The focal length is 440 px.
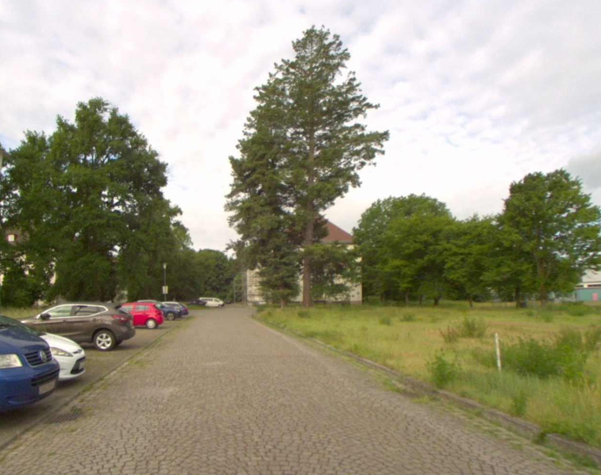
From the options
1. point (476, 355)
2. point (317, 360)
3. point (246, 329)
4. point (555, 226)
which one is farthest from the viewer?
point (555, 226)

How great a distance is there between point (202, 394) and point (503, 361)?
231 inches

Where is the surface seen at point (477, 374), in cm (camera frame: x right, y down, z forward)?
(316, 253, 831)

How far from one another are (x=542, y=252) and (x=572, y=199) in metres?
4.34

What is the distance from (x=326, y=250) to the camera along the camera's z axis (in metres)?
41.4

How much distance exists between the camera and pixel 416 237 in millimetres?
51428

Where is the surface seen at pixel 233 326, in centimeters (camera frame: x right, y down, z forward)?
(-384, 500, 2410)

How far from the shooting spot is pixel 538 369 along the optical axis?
24.5ft

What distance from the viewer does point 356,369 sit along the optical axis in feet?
34.6

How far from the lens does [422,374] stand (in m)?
8.58

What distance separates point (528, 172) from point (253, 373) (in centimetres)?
3743

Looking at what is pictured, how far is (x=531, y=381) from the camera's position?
7.41m

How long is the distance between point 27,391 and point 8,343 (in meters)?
0.93

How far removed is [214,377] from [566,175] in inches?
1555

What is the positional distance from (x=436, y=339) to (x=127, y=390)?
37.6 feet

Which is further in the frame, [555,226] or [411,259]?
[411,259]

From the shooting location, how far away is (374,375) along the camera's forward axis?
9610 millimetres

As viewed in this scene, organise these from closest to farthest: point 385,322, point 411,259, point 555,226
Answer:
point 385,322, point 555,226, point 411,259

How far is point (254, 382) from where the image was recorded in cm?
820

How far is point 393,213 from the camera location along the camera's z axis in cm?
6894

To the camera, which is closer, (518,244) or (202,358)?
(202,358)

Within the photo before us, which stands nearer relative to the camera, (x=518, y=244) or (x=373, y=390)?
(x=373, y=390)

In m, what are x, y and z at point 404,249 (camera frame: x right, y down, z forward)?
(11.60, 1.70, 53.54)
